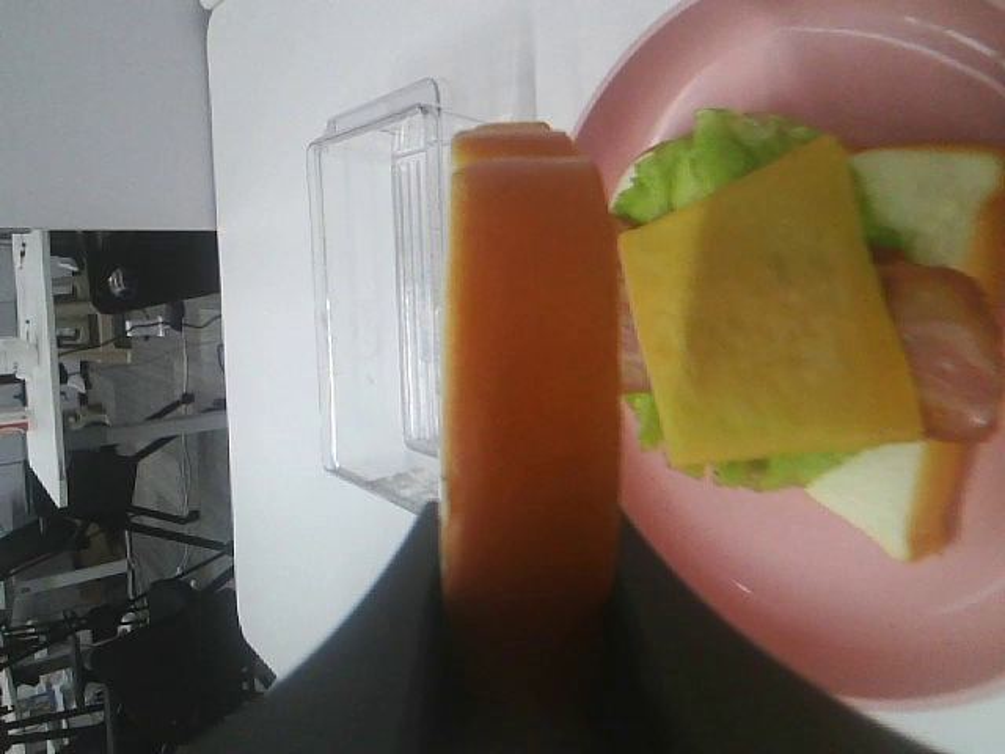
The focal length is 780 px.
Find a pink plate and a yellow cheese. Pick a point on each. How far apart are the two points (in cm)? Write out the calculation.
Pink plate: at (881, 629), depth ~ 22.7 cm
Yellow cheese: at (773, 352), depth ~ 21.8 cm
Offset across the image ~ 8.6 cm
Depth offset = 22.7 - 21.8 = 0.9 cm
Distance = sqrt(offset across the image**2 + depth offset**2) = sqrt(8.6**2 + 0.9**2) = 8.6 cm
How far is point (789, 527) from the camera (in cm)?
25.4
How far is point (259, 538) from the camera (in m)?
0.698
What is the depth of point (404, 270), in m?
0.453
